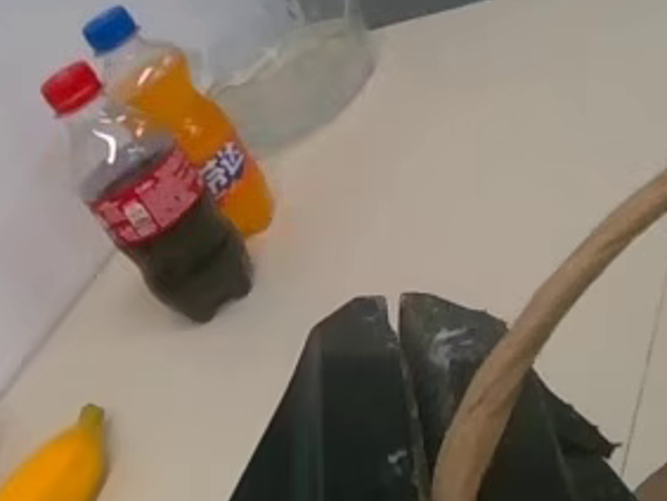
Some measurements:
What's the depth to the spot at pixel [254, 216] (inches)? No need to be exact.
23 inches.
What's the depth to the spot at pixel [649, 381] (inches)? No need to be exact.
14 inches.
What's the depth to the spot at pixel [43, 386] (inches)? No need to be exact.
22 inches.
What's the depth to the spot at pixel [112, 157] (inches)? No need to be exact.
19 inches.
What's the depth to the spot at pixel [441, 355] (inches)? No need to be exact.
3 inches.
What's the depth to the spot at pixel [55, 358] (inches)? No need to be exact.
23 inches.
